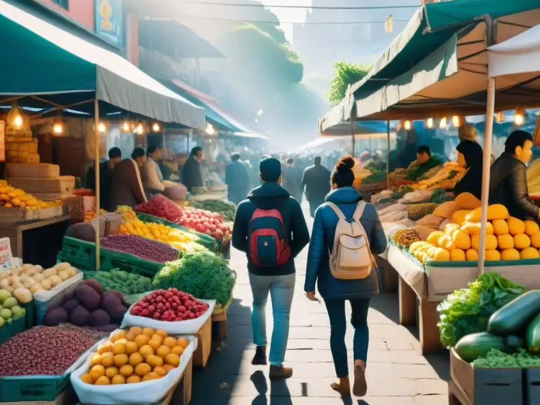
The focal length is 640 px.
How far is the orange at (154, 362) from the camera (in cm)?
444.1
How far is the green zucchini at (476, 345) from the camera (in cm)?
371.5
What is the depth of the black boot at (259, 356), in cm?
600.0
